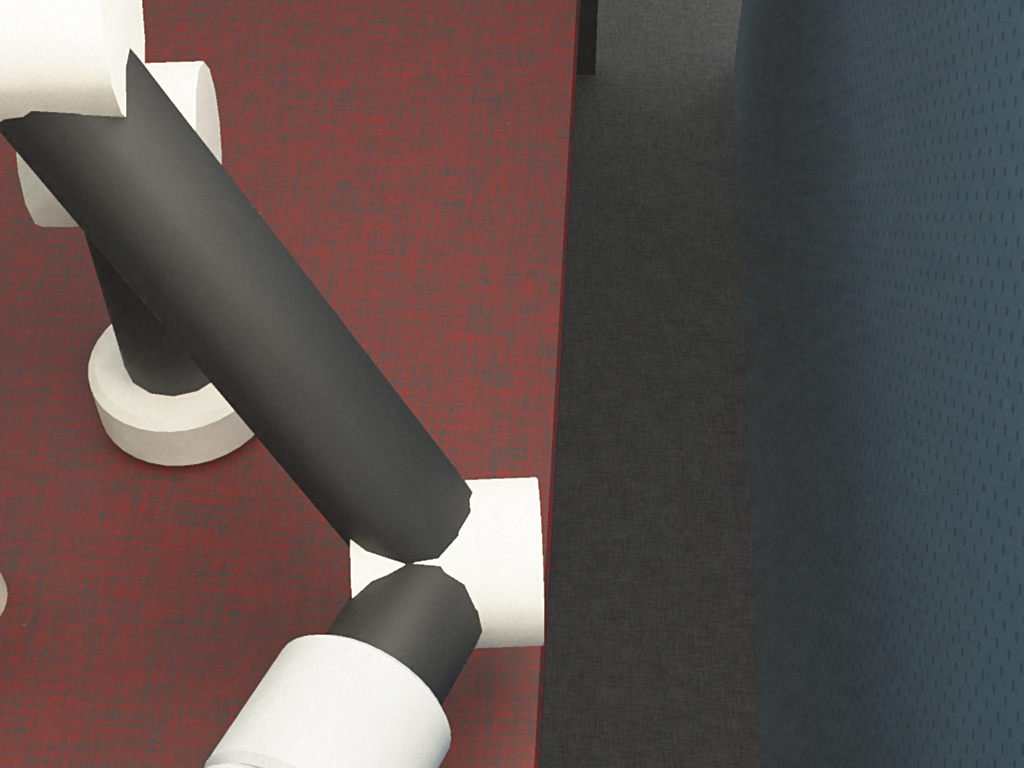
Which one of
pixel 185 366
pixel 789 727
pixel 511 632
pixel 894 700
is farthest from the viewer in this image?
pixel 789 727

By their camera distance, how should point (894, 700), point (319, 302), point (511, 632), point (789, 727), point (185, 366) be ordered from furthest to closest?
1. point (789, 727)
2. point (894, 700)
3. point (185, 366)
4. point (511, 632)
5. point (319, 302)

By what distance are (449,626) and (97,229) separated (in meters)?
0.193

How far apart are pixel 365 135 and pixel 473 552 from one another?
1.296 ft

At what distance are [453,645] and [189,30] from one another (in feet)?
1.771

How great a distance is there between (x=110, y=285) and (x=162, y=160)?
20.7cm

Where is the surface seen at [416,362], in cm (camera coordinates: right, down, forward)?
(-4.9, -1.1, 84.2)

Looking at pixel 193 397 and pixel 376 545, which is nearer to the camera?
pixel 376 545

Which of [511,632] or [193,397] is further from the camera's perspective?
[193,397]

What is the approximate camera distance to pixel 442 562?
24.43 inches

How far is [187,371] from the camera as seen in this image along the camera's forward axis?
0.774 metres

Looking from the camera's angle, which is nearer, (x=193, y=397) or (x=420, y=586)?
(x=420, y=586)

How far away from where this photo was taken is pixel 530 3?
3.364ft

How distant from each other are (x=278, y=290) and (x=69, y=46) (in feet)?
0.367

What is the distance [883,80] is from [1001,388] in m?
0.369

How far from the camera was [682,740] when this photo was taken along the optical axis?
1.531m

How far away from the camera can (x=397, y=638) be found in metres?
0.596

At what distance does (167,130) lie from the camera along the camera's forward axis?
54.1 cm

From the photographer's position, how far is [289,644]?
59.7 cm

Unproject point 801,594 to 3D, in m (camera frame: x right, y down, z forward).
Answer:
(0.226, 0.164, 1.285)

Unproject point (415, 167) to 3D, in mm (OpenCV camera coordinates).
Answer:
(-55, -123, 933)

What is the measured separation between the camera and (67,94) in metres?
0.513

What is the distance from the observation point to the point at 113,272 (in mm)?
721
